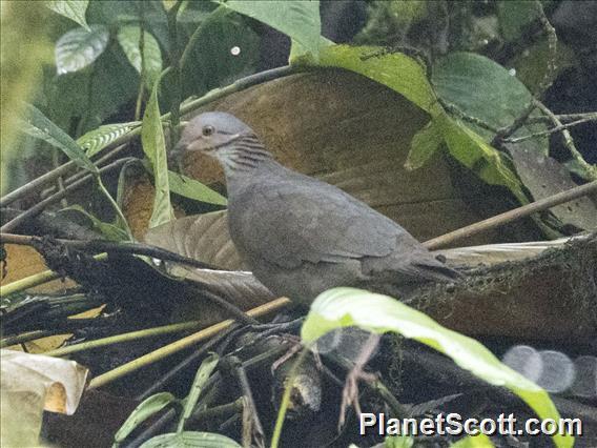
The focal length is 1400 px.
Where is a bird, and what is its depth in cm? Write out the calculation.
Location: (305, 223)
Opposite edges: (179, 141), (454, 282)
Span in the image = sqrt((454 - 179)^2 + (282 - 141)^2) = 309 px
Physical span ≈ 24.3 cm
Depth = focal length * physical span / span in the image = 1400 * 24.3 / 309 = 110.1 cm
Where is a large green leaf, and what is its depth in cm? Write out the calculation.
Location: (157, 159)
Opposite edges: (156, 81), (163, 223)
Span in the image = sqrt((163 - 156)^2 + (223 - 81)^2) = 142 px
Physical span ≈ 12.2 cm
Depth = focal length * physical span / span in the image = 1400 * 12.2 / 142 = 120.3 cm
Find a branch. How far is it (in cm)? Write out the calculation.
Location: (181, 344)
Opposite edges: (88, 386), (288, 300)
Span in the image = sqrt((288 - 88)^2 + (386 - 300)^2) = 218 px
Physical span ≈ 17.4 cm
Depth = focal length * physical span / span in the image = 1400 * 17.4 / 218 = 111.7 cm
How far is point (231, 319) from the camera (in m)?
1.13
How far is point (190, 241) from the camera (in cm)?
117.9
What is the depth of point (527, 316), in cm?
113.7
